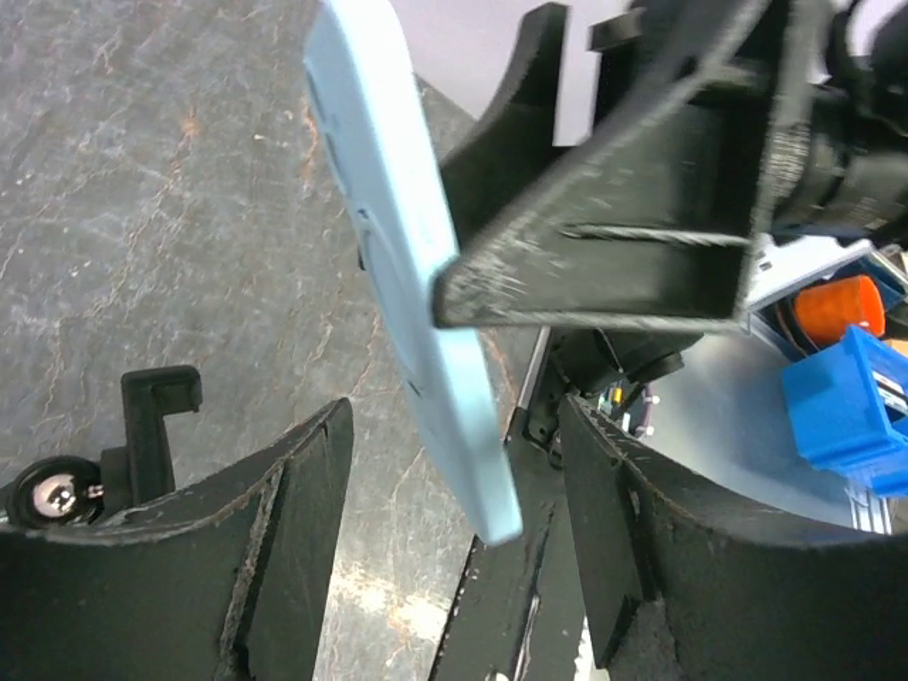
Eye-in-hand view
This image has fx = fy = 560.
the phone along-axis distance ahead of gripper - 0.04 m
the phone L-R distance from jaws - 0.02 m to the left
